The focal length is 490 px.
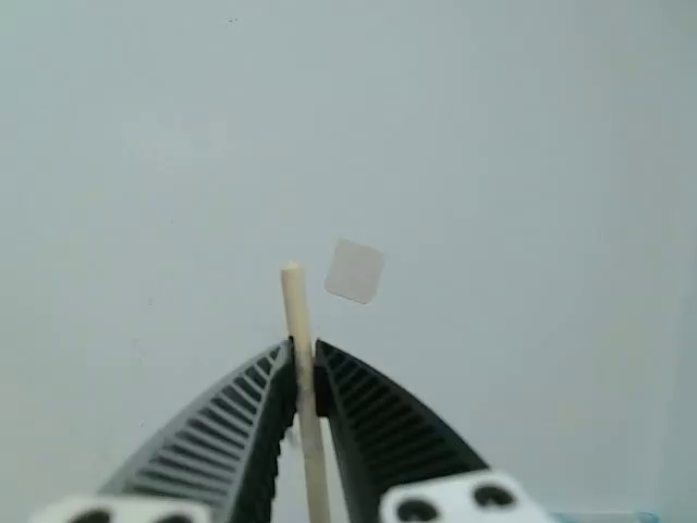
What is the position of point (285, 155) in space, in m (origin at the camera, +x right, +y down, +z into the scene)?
(-0.059, -0.103, 0.470)

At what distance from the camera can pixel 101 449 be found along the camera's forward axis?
1.398 feet

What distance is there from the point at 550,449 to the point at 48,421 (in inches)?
21.29

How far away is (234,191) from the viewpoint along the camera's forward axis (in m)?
0.46

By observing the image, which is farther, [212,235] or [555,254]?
[555,254]

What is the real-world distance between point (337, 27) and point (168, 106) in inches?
7.06

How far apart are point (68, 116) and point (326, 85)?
227 mm

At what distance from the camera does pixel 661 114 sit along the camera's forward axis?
614 millimetres

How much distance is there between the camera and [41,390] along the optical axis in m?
0.41

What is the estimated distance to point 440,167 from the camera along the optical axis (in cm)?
52.6

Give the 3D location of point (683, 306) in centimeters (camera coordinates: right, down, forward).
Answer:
(43.0, 5.6, 63.1)

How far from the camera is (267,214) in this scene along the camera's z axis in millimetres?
468

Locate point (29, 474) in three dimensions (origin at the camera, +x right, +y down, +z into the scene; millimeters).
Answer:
(-263, 175, 407)

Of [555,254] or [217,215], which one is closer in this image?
[217,215]

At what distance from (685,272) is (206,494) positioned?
719 millimetres

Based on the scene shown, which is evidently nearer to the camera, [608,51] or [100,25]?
[100,25]

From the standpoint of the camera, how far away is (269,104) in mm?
462

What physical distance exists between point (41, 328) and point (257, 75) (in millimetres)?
287

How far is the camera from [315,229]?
1.594ft

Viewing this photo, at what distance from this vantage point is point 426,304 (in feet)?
1.75

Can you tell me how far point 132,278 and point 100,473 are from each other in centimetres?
17.0
